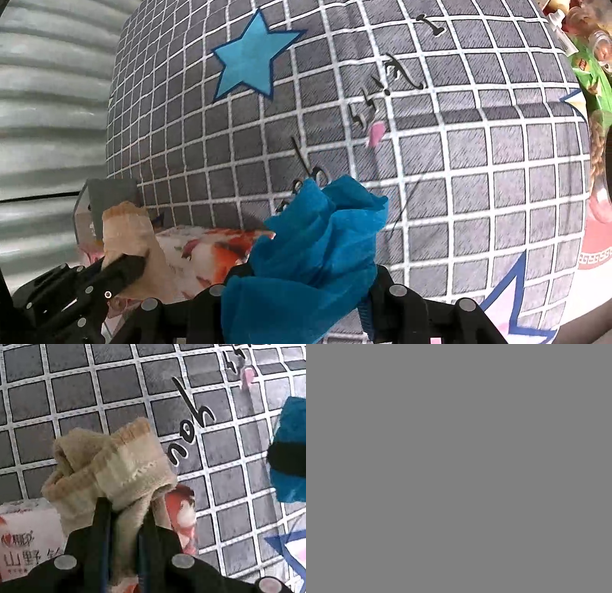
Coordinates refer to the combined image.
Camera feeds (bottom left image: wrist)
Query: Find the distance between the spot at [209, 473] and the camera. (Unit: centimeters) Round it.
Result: That's 28 cm.
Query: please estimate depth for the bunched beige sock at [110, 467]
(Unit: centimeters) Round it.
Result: Somewhere near 11 cm.
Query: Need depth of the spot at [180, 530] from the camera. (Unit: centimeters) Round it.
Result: It's 20 cm away.
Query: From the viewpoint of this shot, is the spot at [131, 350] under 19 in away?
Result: Yes.
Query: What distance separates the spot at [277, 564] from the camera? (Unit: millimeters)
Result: Estimated at 293 mm.
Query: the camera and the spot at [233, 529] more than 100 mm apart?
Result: Yes.
